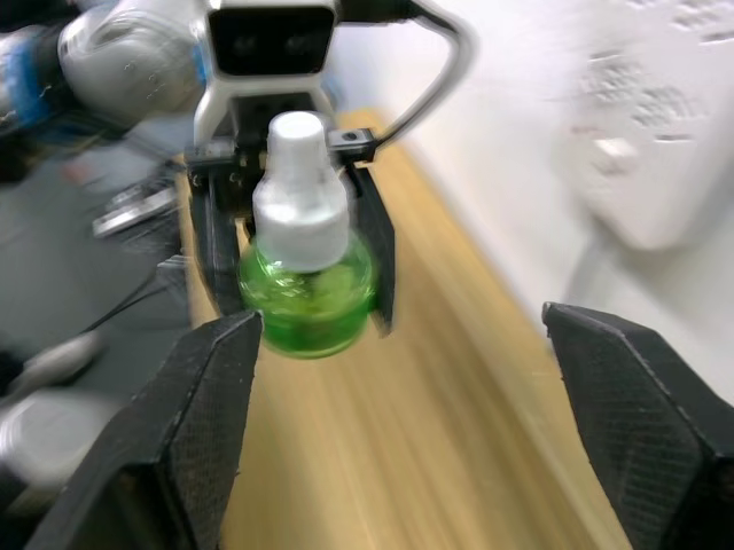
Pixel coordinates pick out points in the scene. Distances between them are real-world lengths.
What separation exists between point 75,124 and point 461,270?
339 mm

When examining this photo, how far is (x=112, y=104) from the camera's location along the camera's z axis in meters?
0.247

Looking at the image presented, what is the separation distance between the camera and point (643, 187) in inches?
8.53

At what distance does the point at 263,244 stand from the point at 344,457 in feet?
0.800

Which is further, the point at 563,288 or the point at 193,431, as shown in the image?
the point at 563,288

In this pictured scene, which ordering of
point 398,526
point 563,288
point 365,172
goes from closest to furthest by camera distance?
1. point 365,172
2. point 398,526
3. point 563,288

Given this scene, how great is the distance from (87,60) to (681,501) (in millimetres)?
291

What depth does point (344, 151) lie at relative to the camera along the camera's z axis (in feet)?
0.617

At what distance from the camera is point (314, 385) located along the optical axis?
0.376 metres

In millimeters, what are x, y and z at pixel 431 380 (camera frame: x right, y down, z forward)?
(53, 87, 373)

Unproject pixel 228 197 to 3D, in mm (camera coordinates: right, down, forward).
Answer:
(-55, -31, 177)

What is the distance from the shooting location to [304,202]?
0.127 metres

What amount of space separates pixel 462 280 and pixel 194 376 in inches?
15.48

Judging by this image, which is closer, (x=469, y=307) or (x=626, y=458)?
(x=626, y=458)

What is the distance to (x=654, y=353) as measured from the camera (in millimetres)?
72

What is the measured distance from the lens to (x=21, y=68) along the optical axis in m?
0.240

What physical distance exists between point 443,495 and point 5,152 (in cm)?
36.8

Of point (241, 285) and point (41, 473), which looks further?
point (41, 473)

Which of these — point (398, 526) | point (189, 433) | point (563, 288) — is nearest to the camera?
point (189, 433)

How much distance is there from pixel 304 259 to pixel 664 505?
10.4 centimetres

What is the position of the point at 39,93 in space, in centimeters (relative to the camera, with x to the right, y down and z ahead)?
(-18.2, -10.2, 24.4)

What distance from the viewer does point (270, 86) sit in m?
0.174

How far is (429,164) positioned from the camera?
0.556 metres
